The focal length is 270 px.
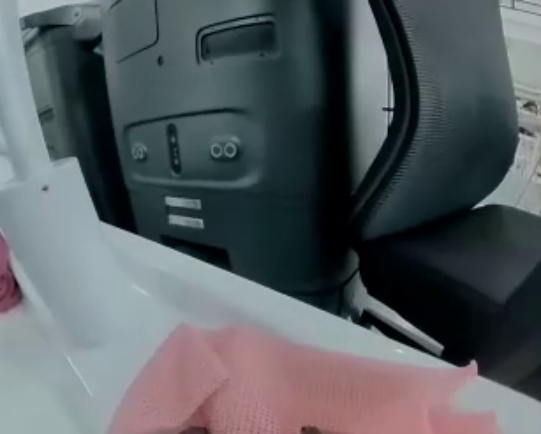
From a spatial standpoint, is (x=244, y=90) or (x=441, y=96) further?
(x=244, y=90)

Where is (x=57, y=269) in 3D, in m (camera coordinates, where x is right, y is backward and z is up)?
(-0.125, -0.129, -0.022)

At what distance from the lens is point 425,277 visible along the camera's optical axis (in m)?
0.275

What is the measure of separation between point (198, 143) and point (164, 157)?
0.304 feet

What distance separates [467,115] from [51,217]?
0.442 metres

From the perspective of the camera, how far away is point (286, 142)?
1.273 ft

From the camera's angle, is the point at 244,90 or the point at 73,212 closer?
the point at 73,212

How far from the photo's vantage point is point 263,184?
1.375 feet

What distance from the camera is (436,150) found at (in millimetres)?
303

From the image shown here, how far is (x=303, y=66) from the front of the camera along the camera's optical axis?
0.356 metres

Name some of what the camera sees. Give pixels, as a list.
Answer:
- black office chair (450,74)
- pink towel (367,396)

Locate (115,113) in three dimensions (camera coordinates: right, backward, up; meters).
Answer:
(-0.329, -0.549, 0.243)

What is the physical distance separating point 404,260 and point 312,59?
0.284 m

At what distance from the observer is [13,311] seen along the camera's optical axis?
9.54 inches

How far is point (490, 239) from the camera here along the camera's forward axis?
33.2 cm

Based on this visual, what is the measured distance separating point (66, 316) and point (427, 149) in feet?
1.214

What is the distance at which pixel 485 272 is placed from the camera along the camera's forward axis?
0.250m

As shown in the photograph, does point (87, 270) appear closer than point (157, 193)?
Yes
